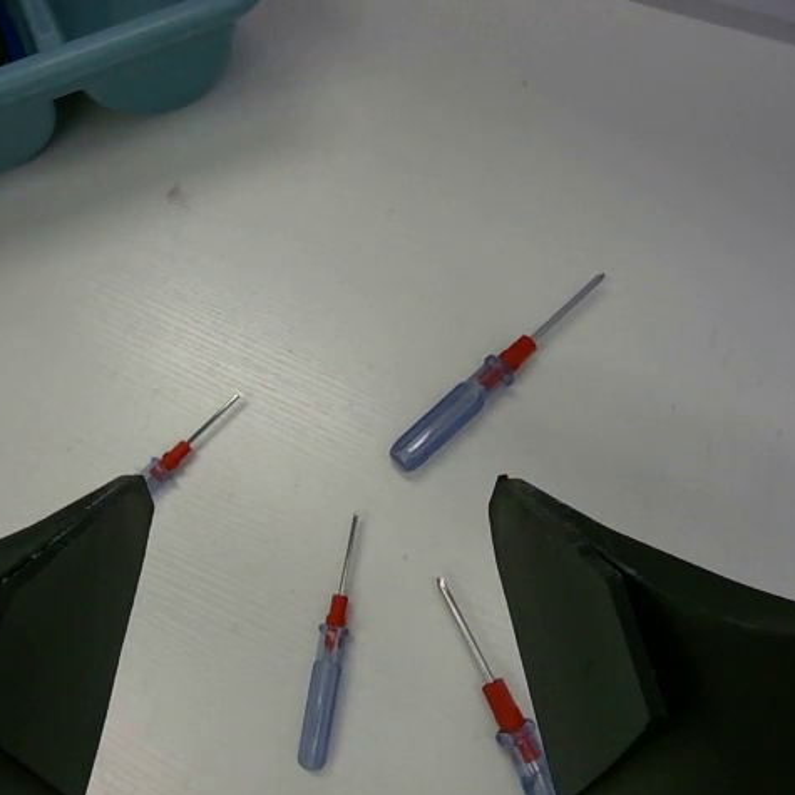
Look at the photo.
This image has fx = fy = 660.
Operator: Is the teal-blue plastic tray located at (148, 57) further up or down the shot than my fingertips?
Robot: up
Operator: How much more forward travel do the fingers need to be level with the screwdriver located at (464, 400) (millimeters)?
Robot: 154 millimeters
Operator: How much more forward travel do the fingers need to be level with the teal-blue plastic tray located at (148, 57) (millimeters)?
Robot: 317 millimeters
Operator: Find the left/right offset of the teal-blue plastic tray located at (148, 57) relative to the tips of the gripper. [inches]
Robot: 3.9 inches to the left
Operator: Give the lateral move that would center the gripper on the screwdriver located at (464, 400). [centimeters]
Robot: 8.0 centimeters to the right
